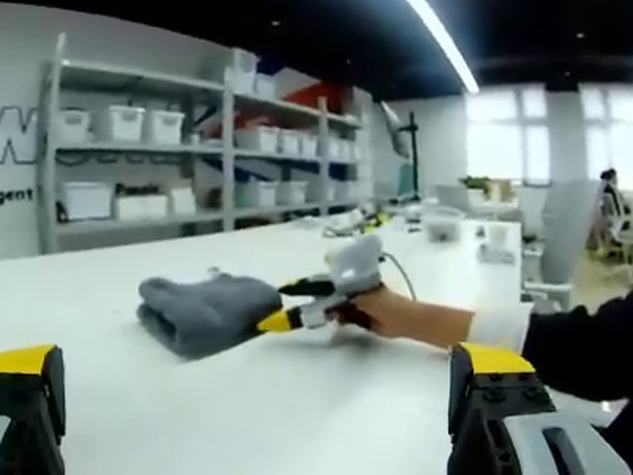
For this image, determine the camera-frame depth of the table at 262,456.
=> It's 0.8 ft away.
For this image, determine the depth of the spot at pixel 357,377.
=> It's roughly 1.3 ft from the lens.
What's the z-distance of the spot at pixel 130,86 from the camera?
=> That's 7.1 ft.
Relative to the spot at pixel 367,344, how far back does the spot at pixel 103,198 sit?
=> Looks like 5.3 ft.
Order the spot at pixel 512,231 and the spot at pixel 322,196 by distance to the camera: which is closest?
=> The spot at pixel 512,231 sits closer.
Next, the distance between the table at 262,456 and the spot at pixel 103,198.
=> It comes to 7.9 ft.
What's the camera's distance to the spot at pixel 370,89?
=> Approximately 18.0 ft.
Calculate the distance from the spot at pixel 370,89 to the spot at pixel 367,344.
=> About 19.0 ft.
